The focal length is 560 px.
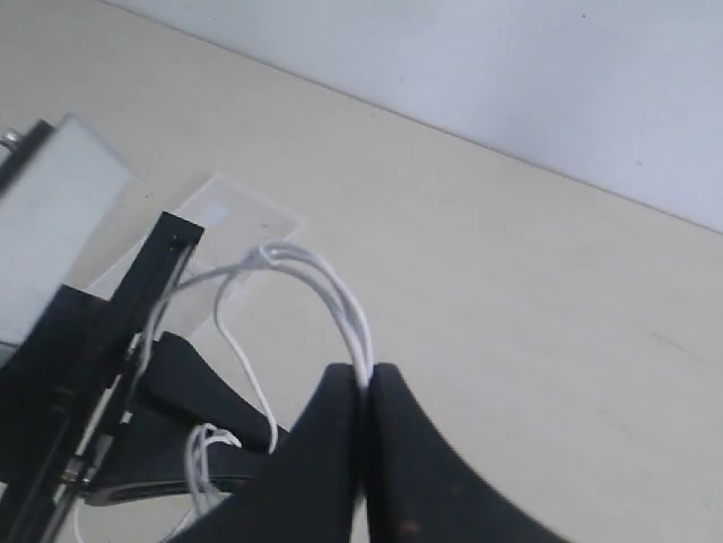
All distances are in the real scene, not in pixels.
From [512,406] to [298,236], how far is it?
255 millimetres

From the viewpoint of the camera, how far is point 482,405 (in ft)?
1.482

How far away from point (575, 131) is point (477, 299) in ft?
0.648

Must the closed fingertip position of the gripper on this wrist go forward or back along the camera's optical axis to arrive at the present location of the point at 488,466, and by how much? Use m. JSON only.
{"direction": "forward", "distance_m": 0.302}

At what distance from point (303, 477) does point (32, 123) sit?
0.723 metres

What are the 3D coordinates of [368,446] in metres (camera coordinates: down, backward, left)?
(0.036, -0.101, -0.002)

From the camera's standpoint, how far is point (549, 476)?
41.7 centimetres

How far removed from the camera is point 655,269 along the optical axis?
53.1cm

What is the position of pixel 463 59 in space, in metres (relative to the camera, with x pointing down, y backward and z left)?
(-0.191, -0.563, -0.105)

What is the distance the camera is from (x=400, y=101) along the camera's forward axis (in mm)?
652

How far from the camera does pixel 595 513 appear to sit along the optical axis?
40.2 centimetres

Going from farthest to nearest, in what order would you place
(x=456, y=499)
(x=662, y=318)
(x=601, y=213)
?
(x=601, y=213), (x=662, y=318), (x=456, y=499)

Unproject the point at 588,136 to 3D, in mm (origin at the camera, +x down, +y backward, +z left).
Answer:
(-111, -551, -224)

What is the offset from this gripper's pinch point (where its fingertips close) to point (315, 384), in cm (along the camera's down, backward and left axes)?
(8.0, -34.4, 3.6)

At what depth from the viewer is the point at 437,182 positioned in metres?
0.603

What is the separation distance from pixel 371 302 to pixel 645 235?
0.283m

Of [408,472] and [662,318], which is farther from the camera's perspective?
[662,318]

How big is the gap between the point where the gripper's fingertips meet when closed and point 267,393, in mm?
359

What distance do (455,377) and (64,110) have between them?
0.557 meters

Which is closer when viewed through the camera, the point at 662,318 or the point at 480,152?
the point at 662,318

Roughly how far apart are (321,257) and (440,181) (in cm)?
16.4

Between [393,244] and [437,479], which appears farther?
[393,244]

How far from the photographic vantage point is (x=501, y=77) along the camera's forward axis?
55.5cm

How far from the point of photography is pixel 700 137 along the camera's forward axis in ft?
1.604

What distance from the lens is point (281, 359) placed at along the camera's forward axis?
18.83 inches

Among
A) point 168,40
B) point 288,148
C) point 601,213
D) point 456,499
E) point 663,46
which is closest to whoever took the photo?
point 456,499

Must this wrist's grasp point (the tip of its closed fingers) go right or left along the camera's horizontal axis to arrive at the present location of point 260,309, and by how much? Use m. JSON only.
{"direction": "left", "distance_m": 0.090}
